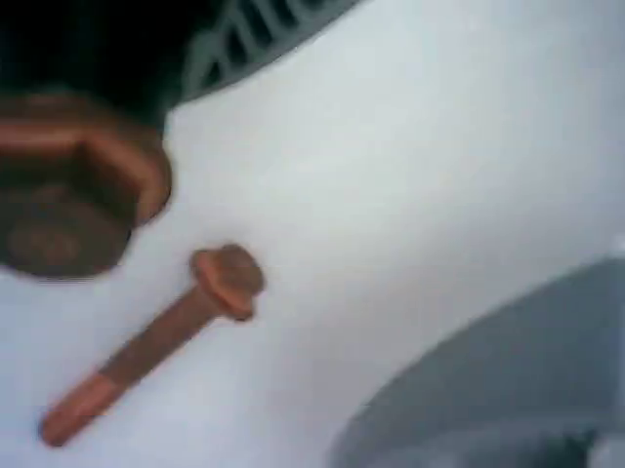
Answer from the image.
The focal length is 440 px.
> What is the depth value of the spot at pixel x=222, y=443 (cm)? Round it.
20 cm
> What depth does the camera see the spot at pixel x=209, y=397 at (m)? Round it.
0.21 m
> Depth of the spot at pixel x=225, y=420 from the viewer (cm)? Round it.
21 cm
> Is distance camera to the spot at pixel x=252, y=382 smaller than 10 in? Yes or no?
yes
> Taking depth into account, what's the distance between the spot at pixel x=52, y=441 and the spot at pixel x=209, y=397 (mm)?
71 mm
